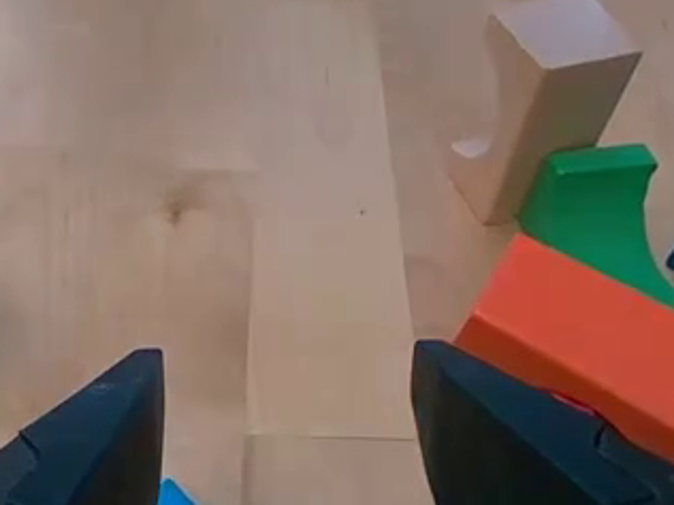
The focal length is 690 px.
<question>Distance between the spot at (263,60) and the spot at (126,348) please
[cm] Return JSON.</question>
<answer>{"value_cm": 13.9}</answer>
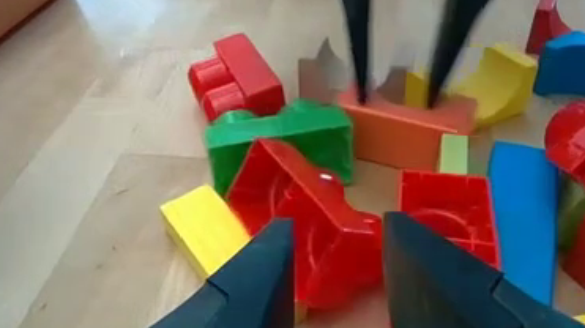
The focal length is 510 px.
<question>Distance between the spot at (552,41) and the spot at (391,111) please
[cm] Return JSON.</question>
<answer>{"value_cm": 11.2}</answer>
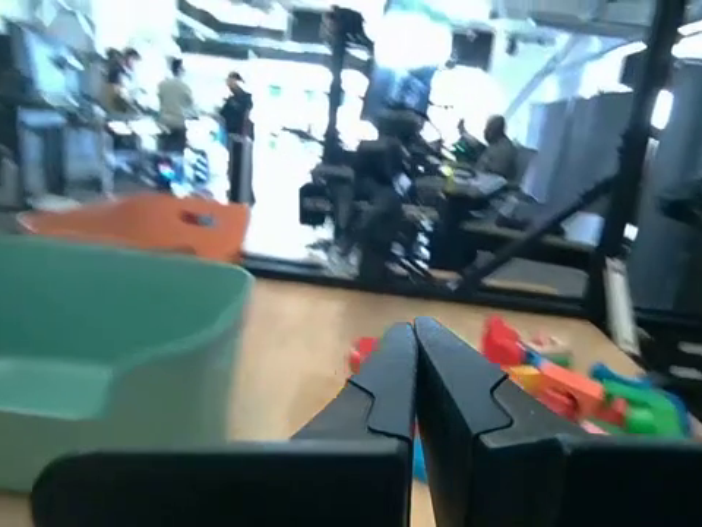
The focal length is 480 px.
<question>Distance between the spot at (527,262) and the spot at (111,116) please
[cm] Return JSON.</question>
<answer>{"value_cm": 386.3}</answer>
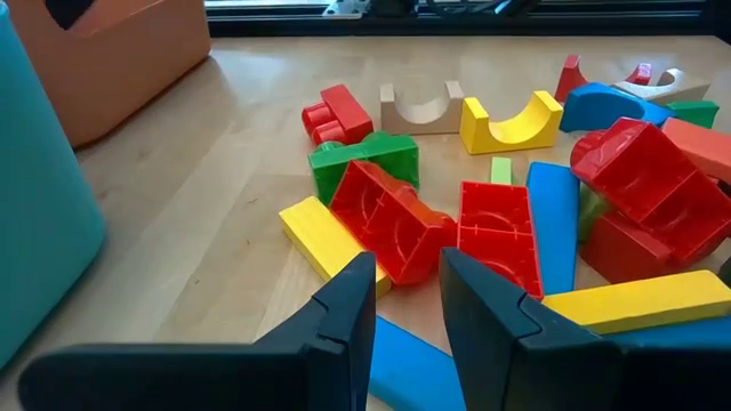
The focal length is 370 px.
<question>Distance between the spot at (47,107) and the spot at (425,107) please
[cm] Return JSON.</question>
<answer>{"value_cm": 23.2}</answer>
